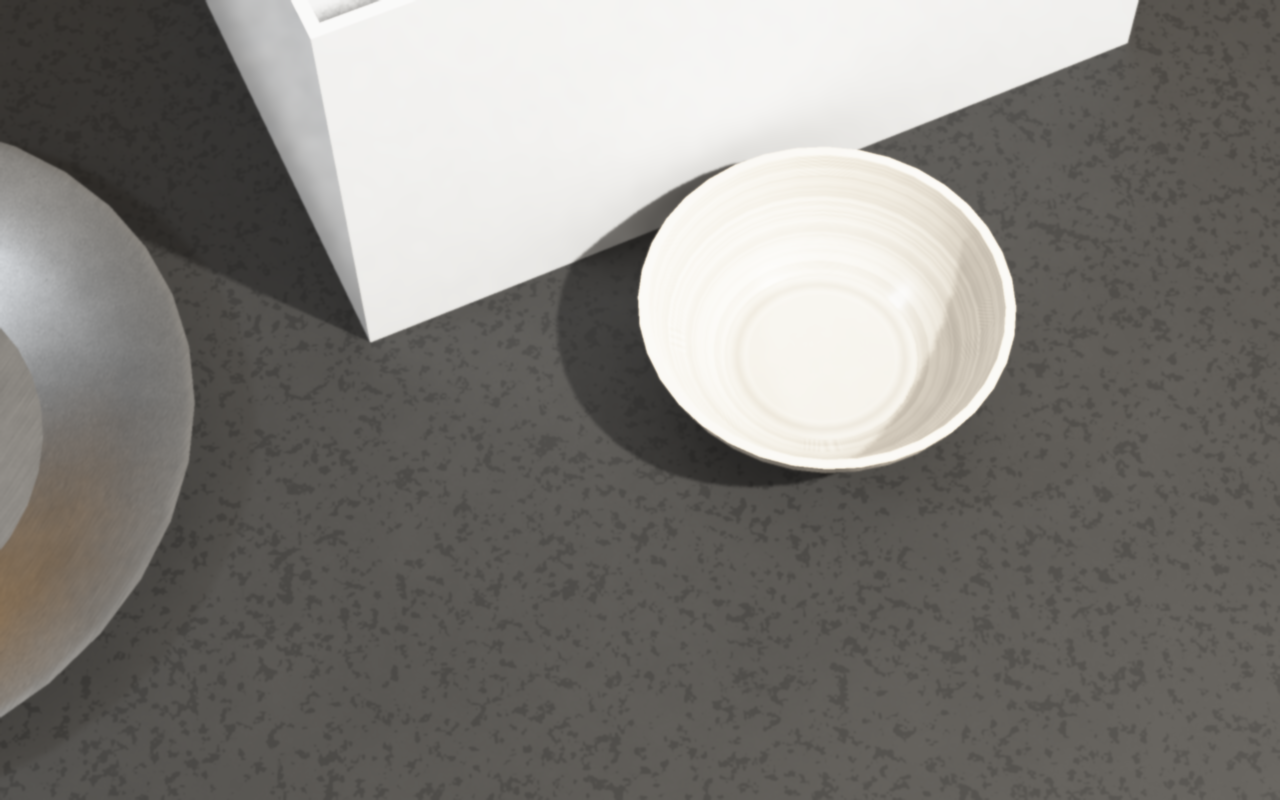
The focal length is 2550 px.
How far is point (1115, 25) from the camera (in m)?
0.92
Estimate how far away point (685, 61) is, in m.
0.82
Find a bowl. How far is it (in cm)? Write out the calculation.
Position in the image: (826, 309)
Opposite edges: (639, 291), (1013, 328)
Apparent span = sqrt((1013 - 639)^2 + (328 - 291)^2) = 376 px
True span: about 12.3 cm
Distance from the camera = focal length * true span / apparent span = 2550 * 12.3 / 376 = 83.4 cm
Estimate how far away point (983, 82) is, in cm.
91.5
